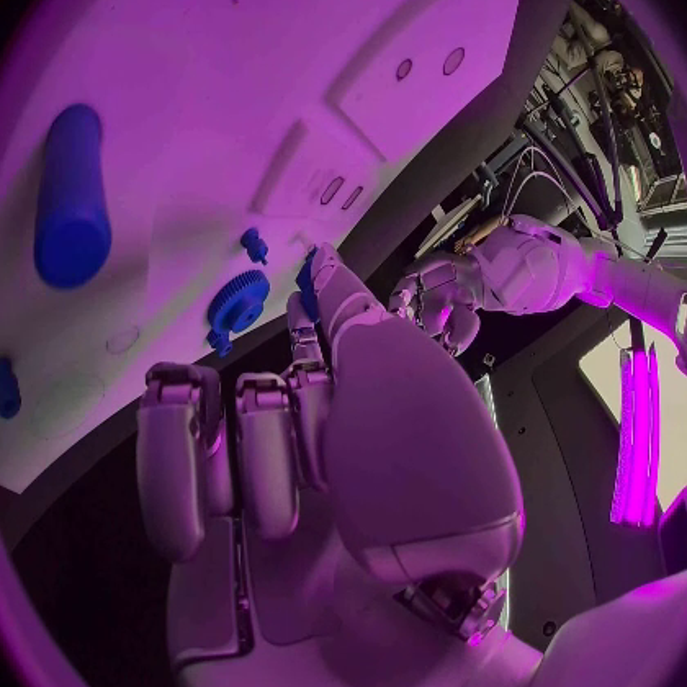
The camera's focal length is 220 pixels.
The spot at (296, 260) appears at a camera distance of 23 cm.
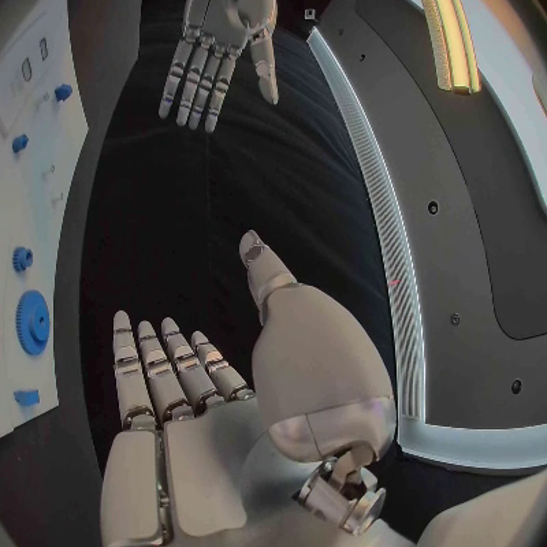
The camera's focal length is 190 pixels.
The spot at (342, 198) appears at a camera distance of 107 cm.
